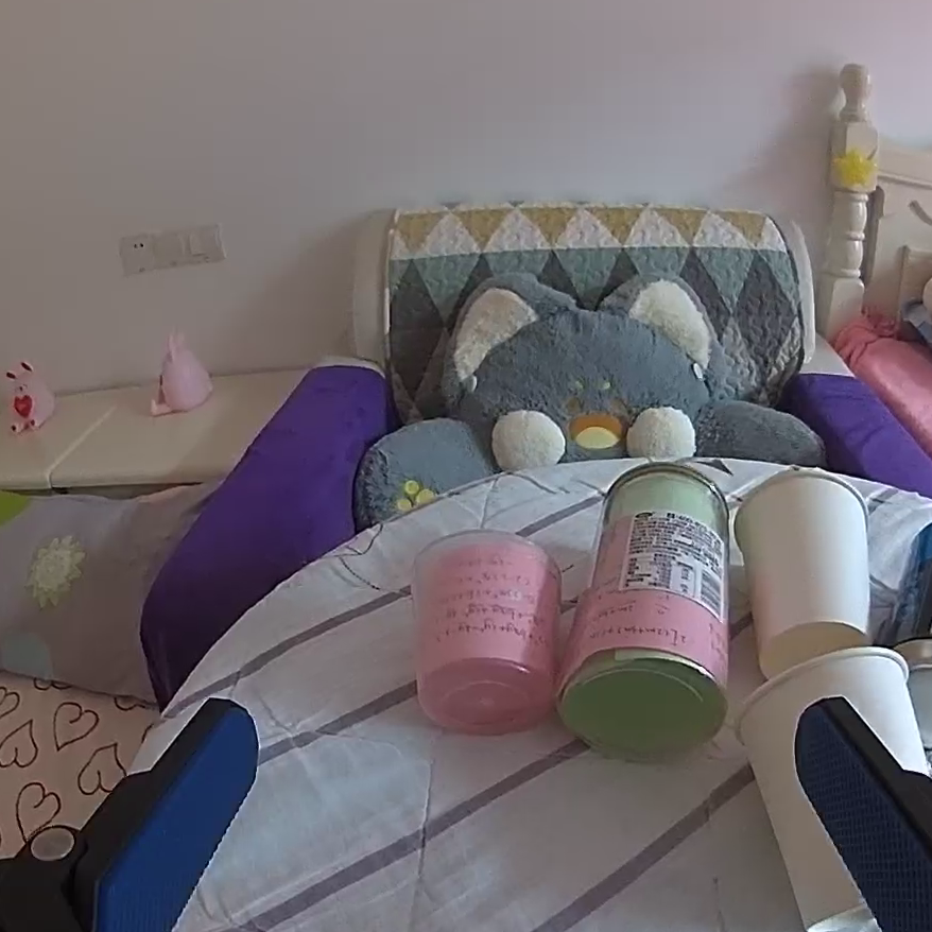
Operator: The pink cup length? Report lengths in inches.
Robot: 3.4 inches
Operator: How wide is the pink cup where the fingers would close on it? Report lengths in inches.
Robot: 2.2 inches
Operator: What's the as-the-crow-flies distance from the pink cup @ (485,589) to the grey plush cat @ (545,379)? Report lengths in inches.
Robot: 25.3 inches
